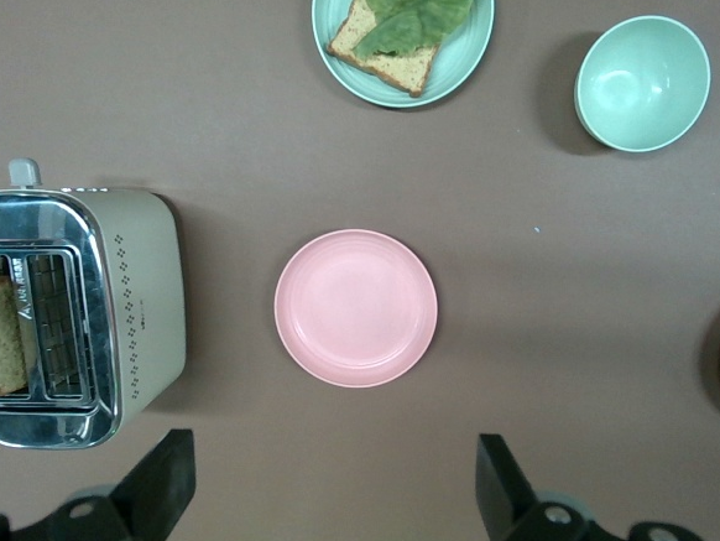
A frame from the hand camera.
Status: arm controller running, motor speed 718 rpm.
What's the straight distance from point <416, 136> over to the pink plate at <356, 306>, in mm? No need to be exact. Just the number.
218
Depth reading at the pink plate at <356, 306>, in mm? No need to be exact. Just the number.
605
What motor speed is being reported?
The reported motor speed is 718 rpm.
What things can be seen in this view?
Toaster, bread, leafy greens, two plates, bowl, gripper fingers
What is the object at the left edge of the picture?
A toaster
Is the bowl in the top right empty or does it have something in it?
The bowl is empty.
